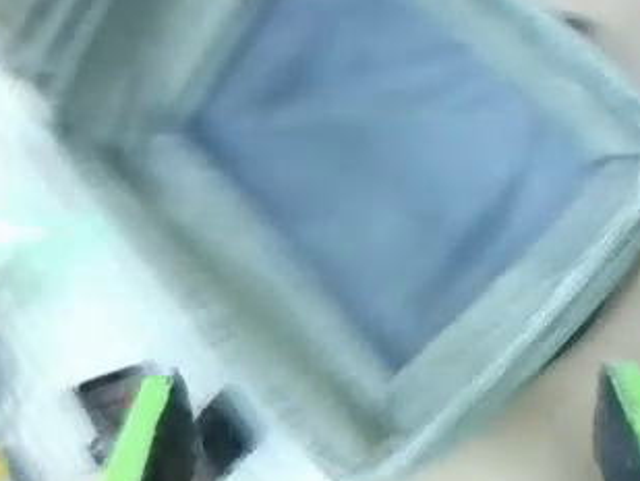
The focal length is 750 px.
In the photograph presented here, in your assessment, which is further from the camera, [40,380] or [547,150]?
[40,380]

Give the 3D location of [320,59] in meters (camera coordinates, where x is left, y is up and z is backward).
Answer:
(0.001, 0.103, -0.420)

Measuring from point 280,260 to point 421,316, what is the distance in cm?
9.2

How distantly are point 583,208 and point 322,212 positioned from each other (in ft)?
0.49

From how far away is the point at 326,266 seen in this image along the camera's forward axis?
419 millimetres

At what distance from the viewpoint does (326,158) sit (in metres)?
0.42

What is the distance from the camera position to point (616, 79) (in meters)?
0.25

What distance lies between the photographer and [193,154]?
0.46m

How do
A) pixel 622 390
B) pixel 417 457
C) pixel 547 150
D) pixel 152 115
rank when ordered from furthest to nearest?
pixel 152 115
pixel 547 150
pixel 417 457
pixel 622 390

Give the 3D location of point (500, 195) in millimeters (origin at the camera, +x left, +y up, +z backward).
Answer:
(-89, 22, -364)

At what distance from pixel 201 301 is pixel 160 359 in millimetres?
326

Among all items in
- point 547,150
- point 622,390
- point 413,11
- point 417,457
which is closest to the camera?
point 622,390

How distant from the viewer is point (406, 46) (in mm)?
393

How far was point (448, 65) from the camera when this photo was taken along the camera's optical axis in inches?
15.00

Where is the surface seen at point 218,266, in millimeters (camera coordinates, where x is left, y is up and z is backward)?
(57, -15, -415)

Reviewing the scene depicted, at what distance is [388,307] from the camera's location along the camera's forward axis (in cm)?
39.7

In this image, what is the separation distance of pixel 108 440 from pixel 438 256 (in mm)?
321

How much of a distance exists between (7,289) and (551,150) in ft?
2.10

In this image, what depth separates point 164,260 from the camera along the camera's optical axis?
1.291ft

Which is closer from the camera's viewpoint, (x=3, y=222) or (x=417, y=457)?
(x=417, y=457)

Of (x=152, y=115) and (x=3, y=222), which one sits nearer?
(x=152, y=115)

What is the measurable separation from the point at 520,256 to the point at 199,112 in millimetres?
218

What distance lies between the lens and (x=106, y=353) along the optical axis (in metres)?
0.72
